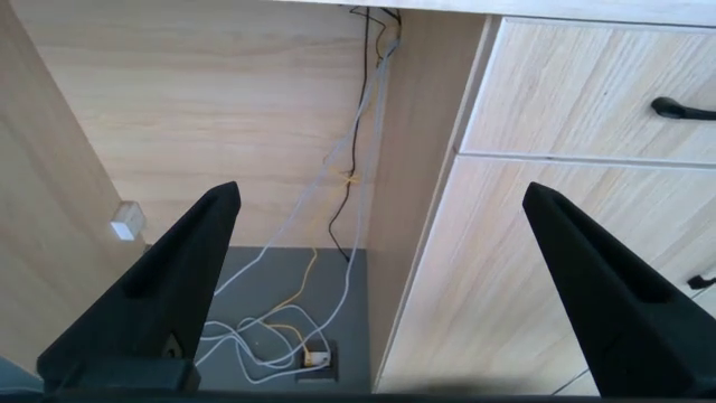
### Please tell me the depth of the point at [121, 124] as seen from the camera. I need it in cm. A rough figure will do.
The depth is 91 centimetres.

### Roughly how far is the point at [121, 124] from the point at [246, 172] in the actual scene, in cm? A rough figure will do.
Estimated: 31 centimetres.

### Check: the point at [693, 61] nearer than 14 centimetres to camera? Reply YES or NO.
NO

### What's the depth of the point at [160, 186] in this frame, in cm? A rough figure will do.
The camera is 105 centimetres from the point at [160, 186].

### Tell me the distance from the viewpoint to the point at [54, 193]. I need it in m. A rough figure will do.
About 0.84 metres from the camera.

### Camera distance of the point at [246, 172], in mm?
Looks like 1011 millimetres.

